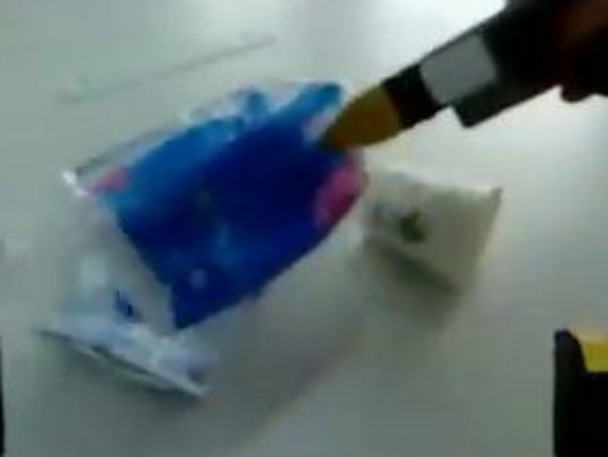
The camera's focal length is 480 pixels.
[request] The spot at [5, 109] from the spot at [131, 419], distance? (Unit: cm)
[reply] 38.7
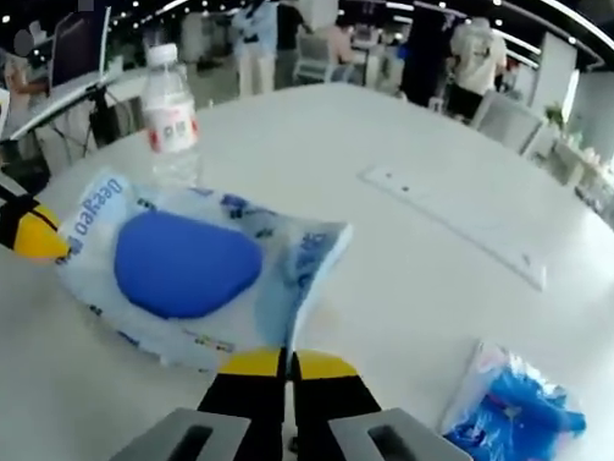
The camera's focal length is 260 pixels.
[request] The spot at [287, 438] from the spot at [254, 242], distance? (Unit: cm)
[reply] 12.8
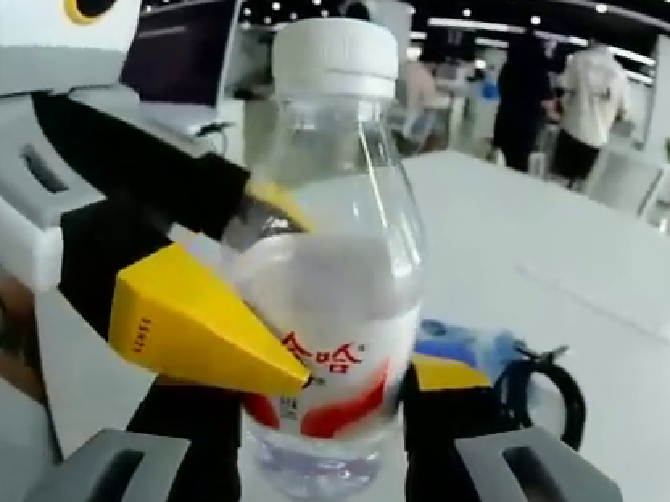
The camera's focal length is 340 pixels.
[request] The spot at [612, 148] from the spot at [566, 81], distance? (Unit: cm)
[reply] 127.2
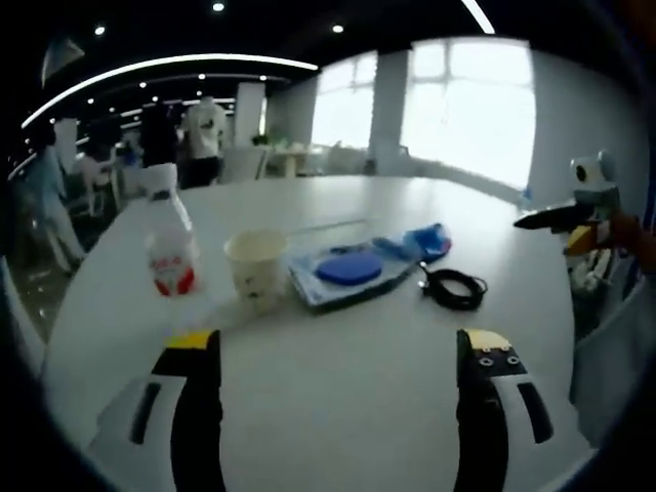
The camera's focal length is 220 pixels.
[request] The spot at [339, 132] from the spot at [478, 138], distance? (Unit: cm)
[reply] 250.2
